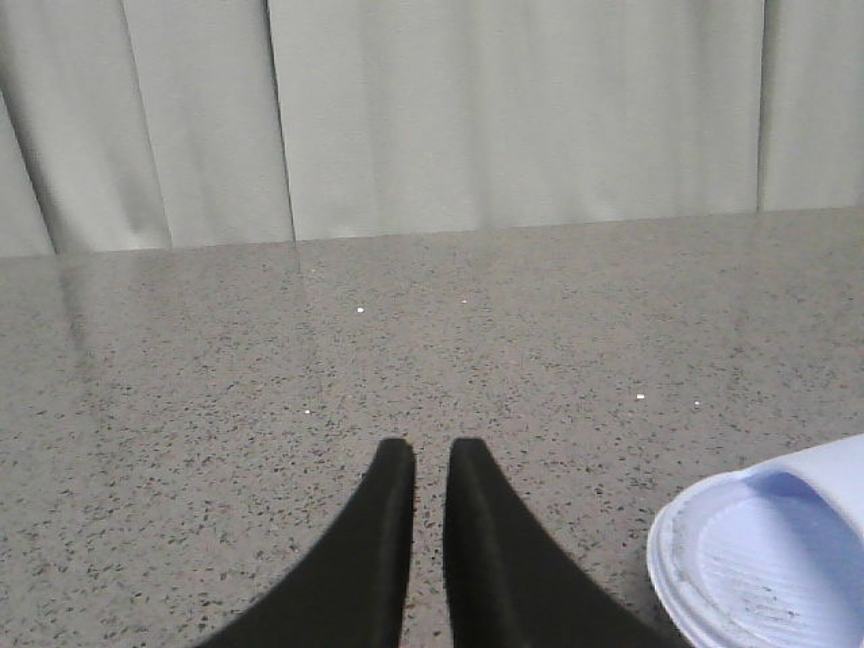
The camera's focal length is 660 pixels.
The end effector points straight at the slipper near <758, 550> after shifting 10.0cm to the right and 7.1cm down.
The axial distance from the jaws to the slipper near <758, 550> is 6.5cm.
